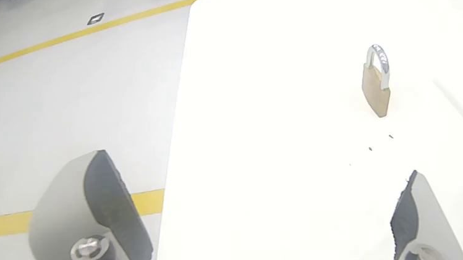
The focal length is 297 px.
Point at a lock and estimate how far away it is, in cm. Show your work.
Position in the image: (377, 83)
Opposite edges: (374, 43), (377, 115)
Apparent span = √((377 - 374)² + (115 - 43)²) = 72 px
Real span ≈ 6.7 cm
Distance from the camera = focal length × real span / apparent span = 297 × 6.7 / 72 = 27.6 cm
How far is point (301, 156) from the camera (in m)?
0.279
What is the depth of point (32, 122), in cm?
160.5
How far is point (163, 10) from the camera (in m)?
1.964
